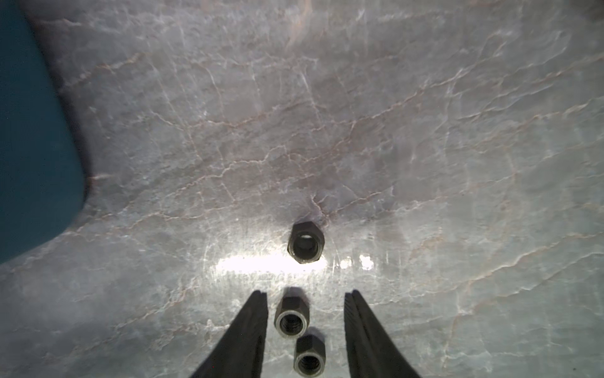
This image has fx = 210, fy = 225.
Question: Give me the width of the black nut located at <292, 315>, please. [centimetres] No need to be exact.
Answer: 2 centimetres, roughly.

